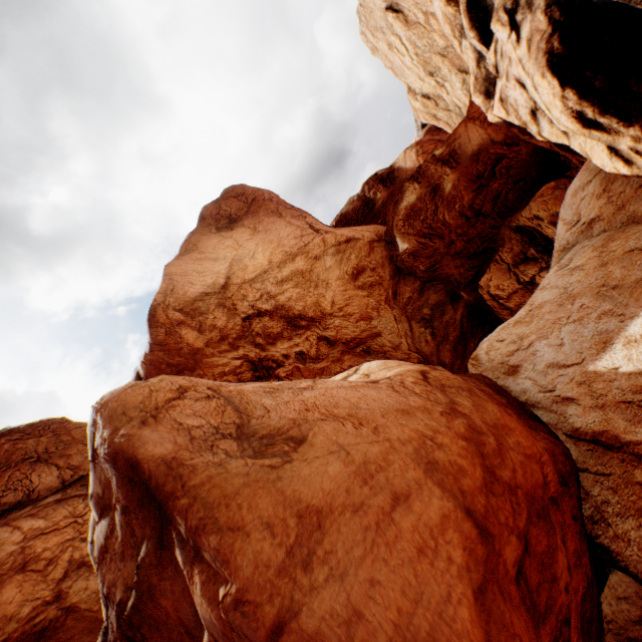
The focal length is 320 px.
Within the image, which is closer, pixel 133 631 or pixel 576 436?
pixel 133 631

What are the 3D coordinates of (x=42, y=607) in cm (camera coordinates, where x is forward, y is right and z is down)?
(990, -858, 883)

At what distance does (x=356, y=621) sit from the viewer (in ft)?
8.89

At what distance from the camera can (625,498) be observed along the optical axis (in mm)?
6711

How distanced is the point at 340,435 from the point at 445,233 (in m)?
16.1

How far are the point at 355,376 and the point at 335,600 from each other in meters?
5.83

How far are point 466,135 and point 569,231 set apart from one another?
435 inches

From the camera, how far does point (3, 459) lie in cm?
1830

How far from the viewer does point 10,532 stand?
12008 millimetres

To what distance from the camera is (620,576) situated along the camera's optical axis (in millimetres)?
8008

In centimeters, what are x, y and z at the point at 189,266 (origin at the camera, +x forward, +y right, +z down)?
(1931, -794, -329)

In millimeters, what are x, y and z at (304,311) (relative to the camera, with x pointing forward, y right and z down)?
(18203, -939, -540)

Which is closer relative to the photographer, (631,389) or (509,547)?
(509,547)

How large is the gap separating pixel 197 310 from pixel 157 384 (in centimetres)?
1321

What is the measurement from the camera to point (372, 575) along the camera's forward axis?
10.1 feet

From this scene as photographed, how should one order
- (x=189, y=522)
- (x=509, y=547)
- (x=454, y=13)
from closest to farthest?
(x=189, y=522) → (x=509, y=547) → (x=454, y=13)

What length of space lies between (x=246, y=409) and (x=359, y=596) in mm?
3643

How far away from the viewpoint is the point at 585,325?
7227 mm

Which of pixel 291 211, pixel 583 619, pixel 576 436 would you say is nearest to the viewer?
pixel 583 619

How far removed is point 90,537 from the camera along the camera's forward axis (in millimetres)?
6160

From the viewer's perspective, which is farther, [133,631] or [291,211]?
[291,211]

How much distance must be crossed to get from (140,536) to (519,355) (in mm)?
9165

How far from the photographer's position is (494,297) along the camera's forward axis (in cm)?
1530
